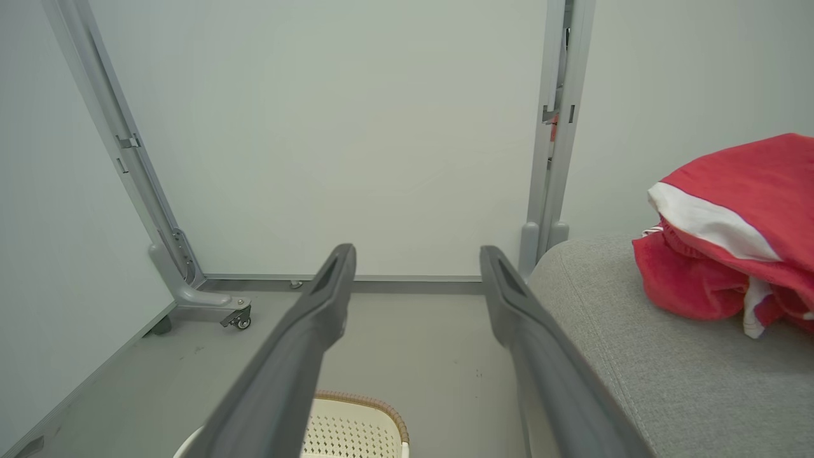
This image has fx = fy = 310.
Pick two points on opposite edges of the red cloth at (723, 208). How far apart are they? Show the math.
True size ≈ 15.2 cm
Edges: (723, 150), (723, 317)
Apparent size = 317 − 150 = 167 px
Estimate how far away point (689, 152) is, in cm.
62.8
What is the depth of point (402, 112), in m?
0.66
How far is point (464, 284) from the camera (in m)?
0.92
